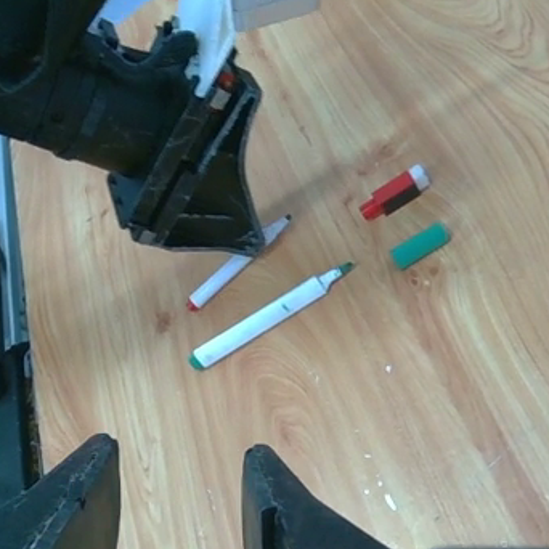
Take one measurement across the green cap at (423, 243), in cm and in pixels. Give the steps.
Real size ≈ 3.0 cm
Edges: (395, 261), (446, 229)
Size in the image = sqrt((446 - 395)^2 + (261 - 229)^2) = 60 px
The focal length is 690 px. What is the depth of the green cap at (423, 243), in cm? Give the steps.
Distance = focal length * real size / size in the image = 690 * 3.0 / 60 = 34.5 cm
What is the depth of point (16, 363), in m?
0.526
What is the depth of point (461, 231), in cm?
36.6
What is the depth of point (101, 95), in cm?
31.4
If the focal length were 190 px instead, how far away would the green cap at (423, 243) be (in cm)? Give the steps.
Distance = focal length * real size / size in the image = 190 * 3.0 / 60 = 9.5 cm
